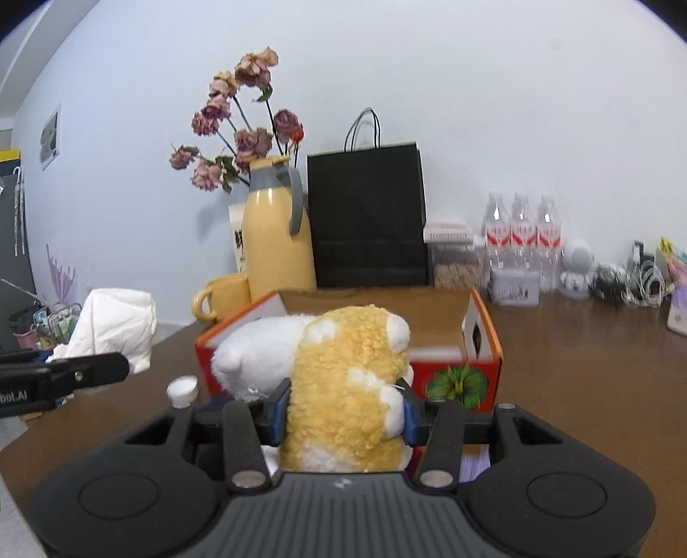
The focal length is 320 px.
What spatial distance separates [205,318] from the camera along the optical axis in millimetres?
604

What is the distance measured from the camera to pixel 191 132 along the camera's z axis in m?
0.829

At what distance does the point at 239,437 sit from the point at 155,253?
120.1 cm

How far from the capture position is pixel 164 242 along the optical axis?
1002mm

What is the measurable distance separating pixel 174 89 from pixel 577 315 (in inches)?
52.13

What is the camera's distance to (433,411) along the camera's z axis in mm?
98

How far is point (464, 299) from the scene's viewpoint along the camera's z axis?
46.8 cm

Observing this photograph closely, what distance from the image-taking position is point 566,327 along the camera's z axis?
457 mm

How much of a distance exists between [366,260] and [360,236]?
0.054 meters

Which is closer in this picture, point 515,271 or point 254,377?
point 254,377

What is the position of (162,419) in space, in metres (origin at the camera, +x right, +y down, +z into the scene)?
(-0.052, 0.031, 0.076)

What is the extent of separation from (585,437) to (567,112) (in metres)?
0.719

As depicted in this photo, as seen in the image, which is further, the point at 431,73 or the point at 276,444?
the point at 431,73

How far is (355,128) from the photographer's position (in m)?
0.688

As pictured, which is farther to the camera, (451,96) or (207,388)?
(451,96)

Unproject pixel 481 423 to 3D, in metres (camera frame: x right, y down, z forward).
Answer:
(0.041, 0.034, 0.086)

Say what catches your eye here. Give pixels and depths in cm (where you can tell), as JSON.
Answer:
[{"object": "white cap", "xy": [182, 390], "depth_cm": 34.9}, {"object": "brown table", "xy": [579, 364], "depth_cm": 34.4}, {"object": "box", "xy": [481, 343]}]

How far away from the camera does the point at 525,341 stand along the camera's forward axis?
0.430m
